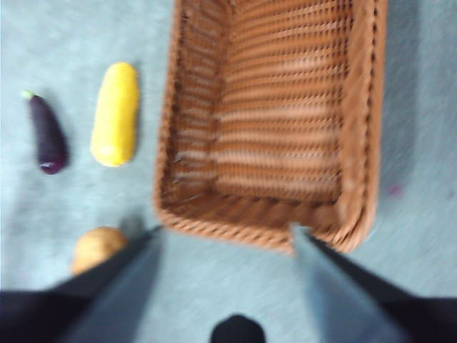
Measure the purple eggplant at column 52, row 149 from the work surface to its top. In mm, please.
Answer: 37 mm
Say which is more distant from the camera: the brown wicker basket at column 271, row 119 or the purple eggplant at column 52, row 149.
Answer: The purple eggplant
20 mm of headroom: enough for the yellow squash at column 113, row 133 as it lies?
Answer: No
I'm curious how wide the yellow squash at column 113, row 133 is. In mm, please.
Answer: 52 mm
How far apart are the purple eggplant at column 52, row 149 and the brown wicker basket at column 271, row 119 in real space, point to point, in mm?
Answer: 315 mm
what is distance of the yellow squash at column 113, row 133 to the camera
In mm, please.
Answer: 384 mm
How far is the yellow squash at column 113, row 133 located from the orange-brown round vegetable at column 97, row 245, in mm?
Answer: 131 mm
